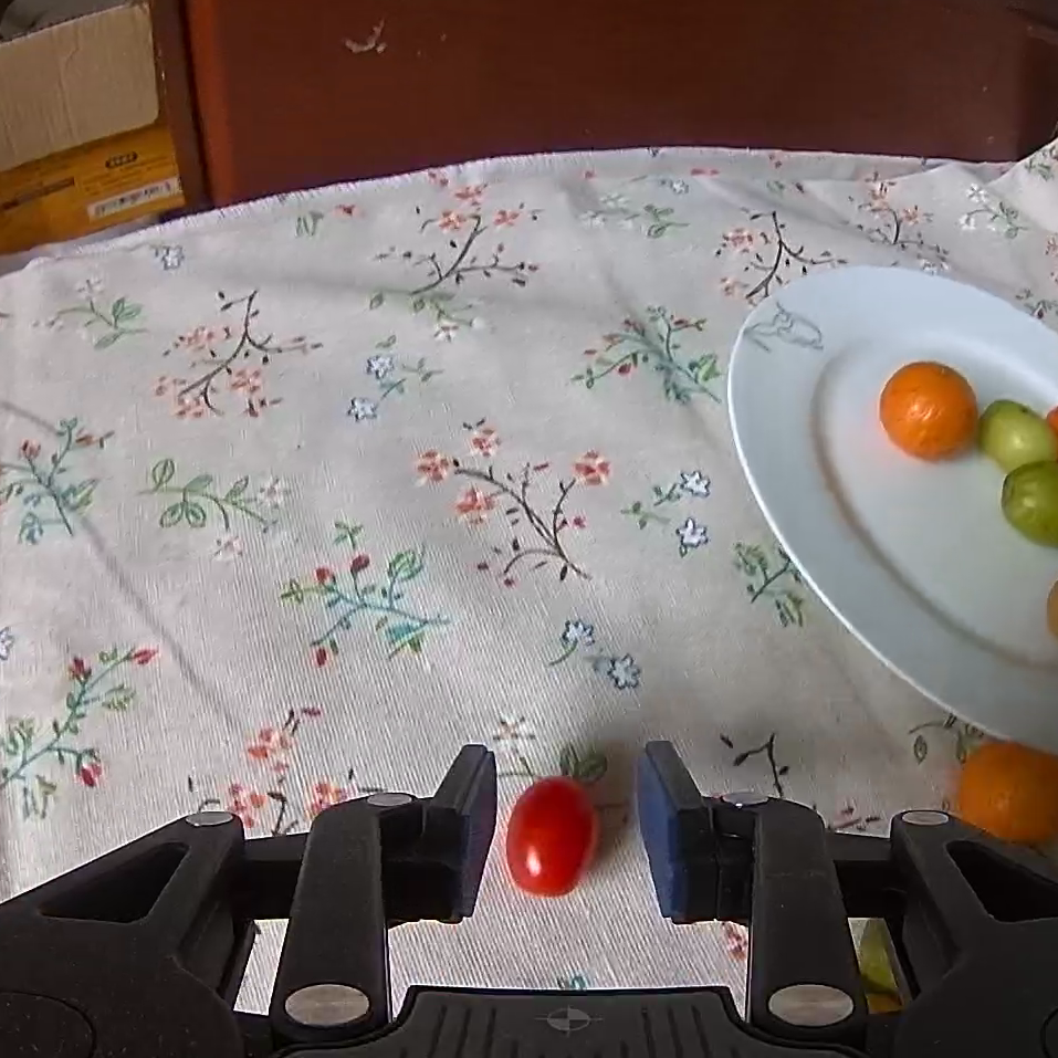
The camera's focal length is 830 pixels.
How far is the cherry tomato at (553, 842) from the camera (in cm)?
17.8
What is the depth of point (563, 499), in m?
0.233
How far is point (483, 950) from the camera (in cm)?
16.6
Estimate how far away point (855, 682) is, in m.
0.213
